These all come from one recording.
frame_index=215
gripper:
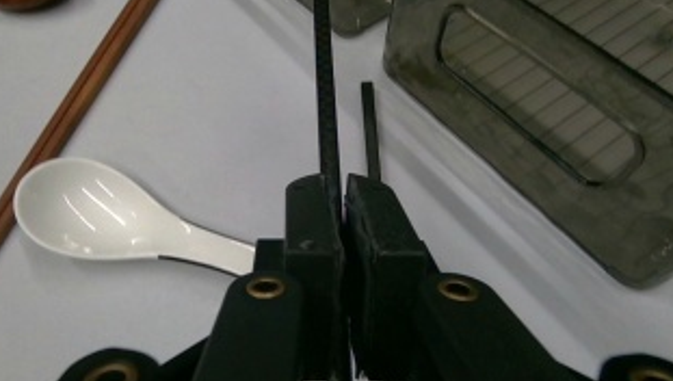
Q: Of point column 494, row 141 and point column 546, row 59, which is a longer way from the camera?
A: point column 494, row 141
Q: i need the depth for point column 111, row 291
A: about 0.183 metres
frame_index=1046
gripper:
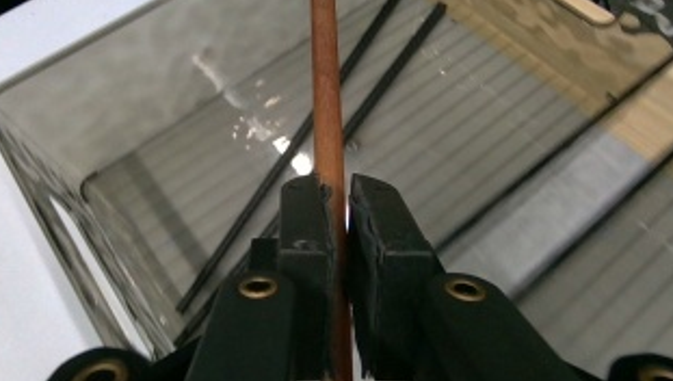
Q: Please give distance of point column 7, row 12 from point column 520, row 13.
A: about 0.336 metres
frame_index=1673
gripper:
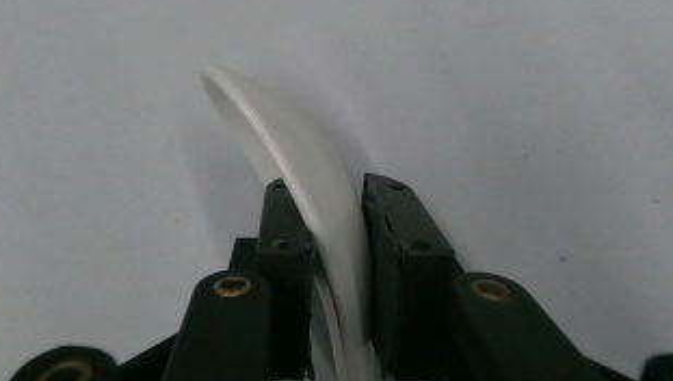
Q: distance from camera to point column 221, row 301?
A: about 0.066 metres
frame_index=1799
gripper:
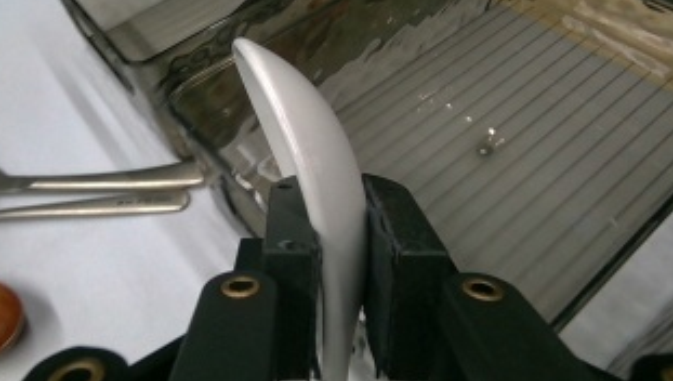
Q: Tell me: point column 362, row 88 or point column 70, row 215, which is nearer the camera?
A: point column 70, row 215
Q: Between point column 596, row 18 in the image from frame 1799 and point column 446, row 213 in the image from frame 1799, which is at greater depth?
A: point column 596, row 18 in the image from frame 1799
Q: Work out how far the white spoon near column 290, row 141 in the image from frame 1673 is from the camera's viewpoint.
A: about 0.094 metres
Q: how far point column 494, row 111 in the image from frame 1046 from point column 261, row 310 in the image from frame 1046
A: about 0.222 metres
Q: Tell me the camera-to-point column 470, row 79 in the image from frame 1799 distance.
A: about 0.289 metres
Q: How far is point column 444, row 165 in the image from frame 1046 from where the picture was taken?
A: about 0.244 metres
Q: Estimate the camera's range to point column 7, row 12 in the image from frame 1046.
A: about 0.302 metres
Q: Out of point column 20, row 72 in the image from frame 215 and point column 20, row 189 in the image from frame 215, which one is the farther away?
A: point column 20, row 72 in the image from frame 215
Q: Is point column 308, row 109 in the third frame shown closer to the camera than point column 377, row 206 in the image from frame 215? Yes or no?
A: no
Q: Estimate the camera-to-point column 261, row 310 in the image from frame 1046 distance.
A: about 0.064 metres
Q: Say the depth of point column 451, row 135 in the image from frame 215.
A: about 0.223 metres
